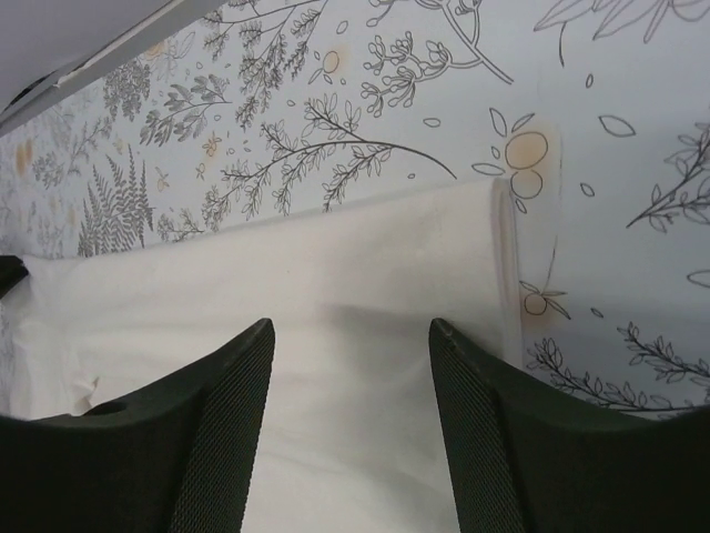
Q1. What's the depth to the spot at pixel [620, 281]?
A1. 11.7 cm

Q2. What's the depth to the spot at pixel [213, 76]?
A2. 24.0 cm

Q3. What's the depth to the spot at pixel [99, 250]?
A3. 36.2 cm

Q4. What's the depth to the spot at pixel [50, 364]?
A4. 45.5 cm

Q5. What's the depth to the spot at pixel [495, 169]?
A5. 13.8 cm

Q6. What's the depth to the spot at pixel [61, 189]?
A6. 41.9 cm

